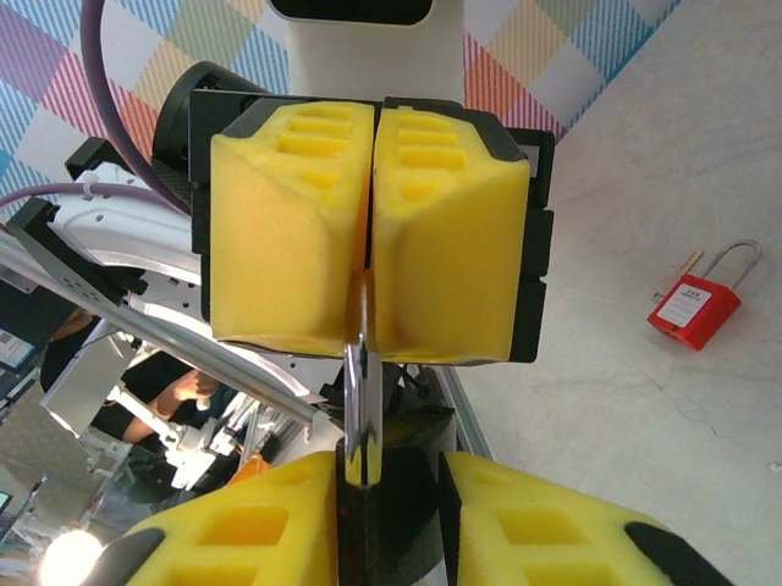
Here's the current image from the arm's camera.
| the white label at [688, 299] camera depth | 34.3 cm. |
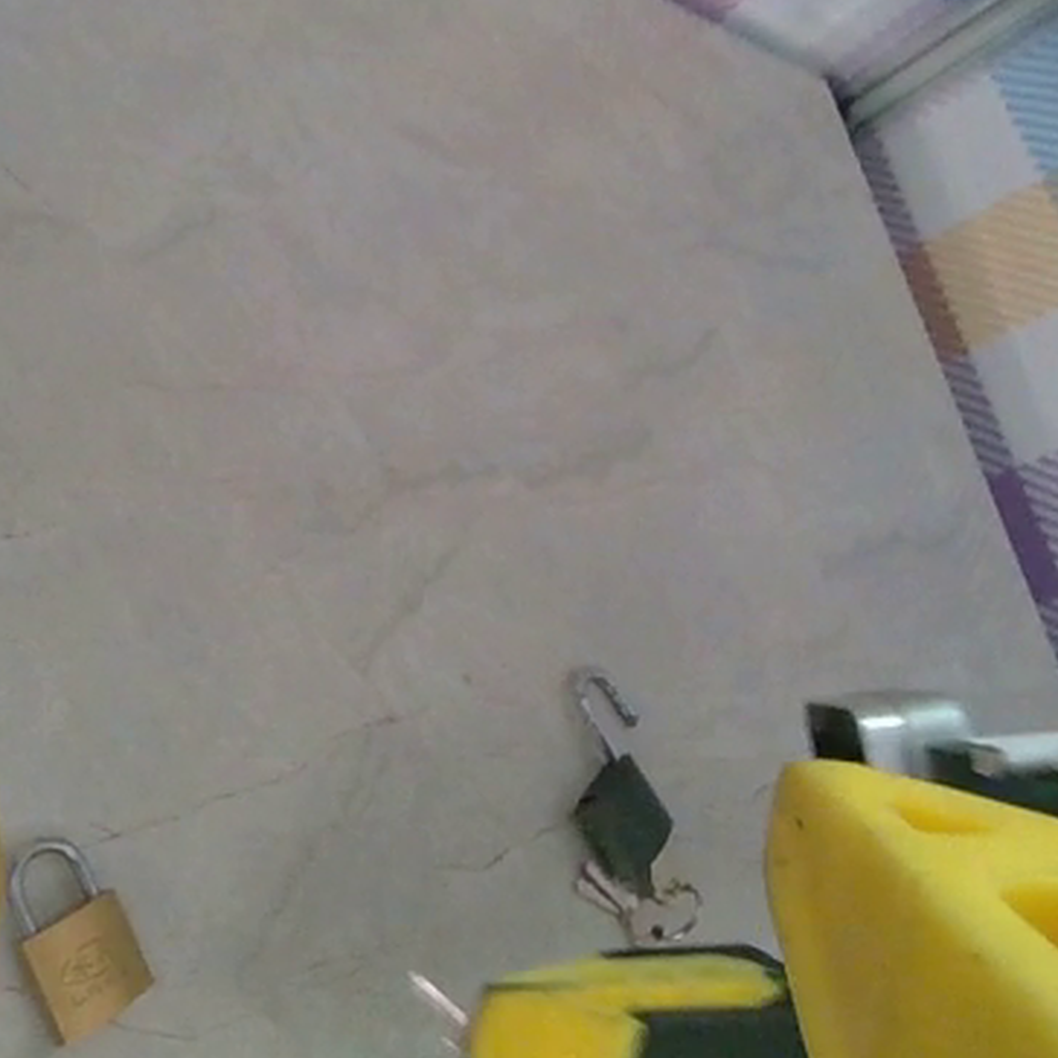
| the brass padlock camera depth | 25.7 cm. |
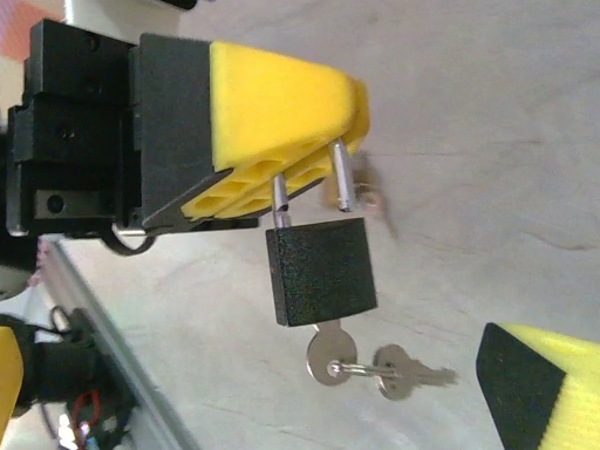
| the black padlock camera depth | 13.2 cm. |
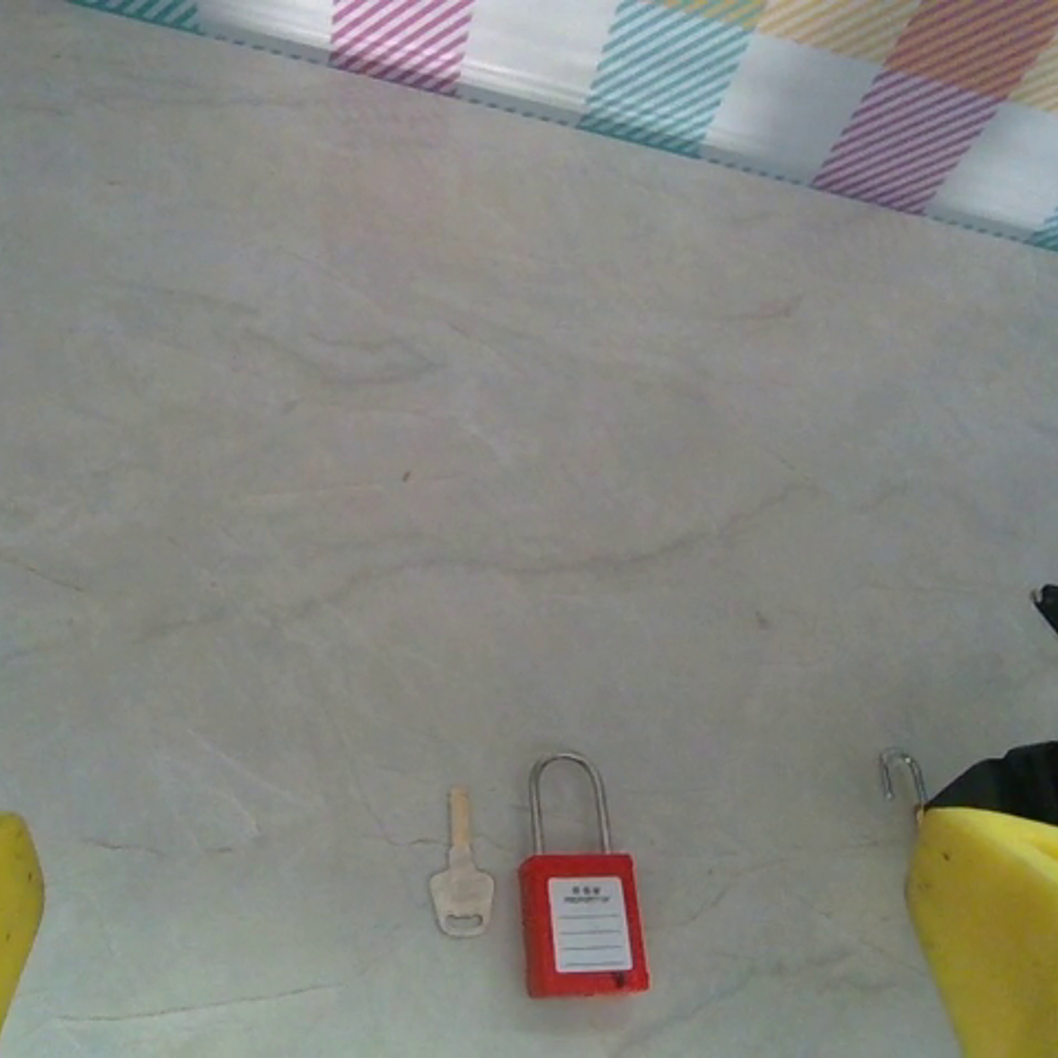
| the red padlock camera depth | 29.6 cm. |
